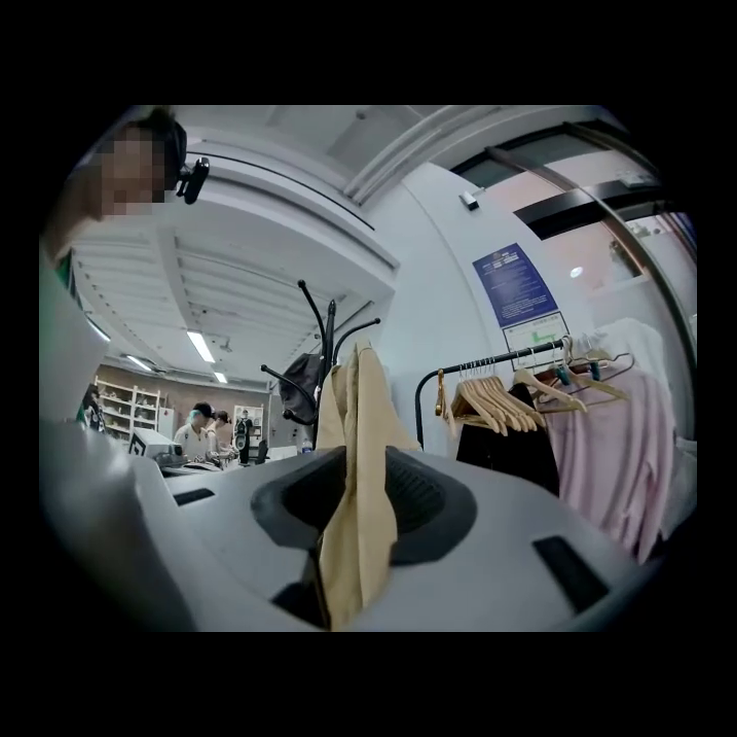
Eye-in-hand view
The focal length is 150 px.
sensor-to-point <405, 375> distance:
40.6 inches.
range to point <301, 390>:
16.8 inches.
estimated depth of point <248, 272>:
43.3 inches.
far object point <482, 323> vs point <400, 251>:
Point <400, 251>.
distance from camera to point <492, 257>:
24.4 inches.
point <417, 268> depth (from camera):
42.0 inches.
